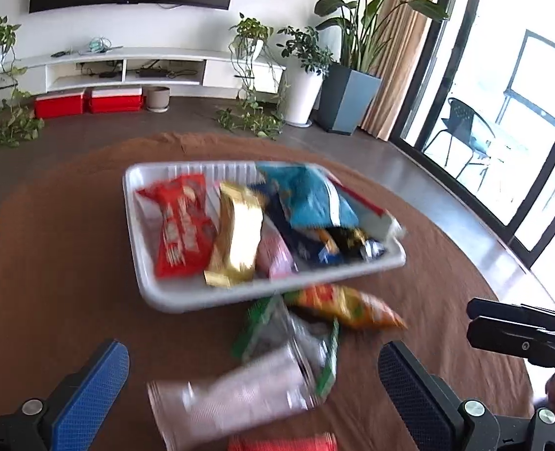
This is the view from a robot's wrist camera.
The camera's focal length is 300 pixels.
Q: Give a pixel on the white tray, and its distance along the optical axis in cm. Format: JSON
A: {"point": [182, 298], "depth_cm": 20.7}
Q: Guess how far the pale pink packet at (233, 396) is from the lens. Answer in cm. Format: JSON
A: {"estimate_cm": 16.2}
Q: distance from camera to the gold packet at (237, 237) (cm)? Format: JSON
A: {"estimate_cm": 24.7}
